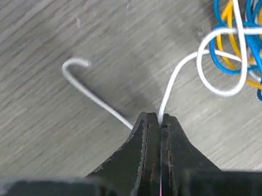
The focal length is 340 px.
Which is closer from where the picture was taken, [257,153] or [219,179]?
[219,179]

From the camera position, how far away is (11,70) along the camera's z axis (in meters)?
0.148

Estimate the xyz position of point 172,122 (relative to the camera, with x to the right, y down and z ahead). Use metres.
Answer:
(0.016, 0.009, 0.130)

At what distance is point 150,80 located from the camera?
15.4 centimetres

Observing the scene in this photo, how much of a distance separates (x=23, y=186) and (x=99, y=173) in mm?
51

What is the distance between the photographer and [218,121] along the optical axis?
16.5cm

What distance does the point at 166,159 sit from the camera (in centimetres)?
9.4

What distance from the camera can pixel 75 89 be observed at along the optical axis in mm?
153

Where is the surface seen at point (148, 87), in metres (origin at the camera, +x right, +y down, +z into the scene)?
(0.008, -0.005, 0.155)

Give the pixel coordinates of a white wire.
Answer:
(176, 71)

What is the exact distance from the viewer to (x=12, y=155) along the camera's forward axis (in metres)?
0.162

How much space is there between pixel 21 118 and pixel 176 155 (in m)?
0.086

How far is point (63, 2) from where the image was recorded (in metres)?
0.139

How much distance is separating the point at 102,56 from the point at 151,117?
0.035 metres

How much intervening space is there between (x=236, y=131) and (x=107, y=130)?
6.4 cm

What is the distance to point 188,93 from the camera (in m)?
0.158

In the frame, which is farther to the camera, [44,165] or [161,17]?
[44,165]
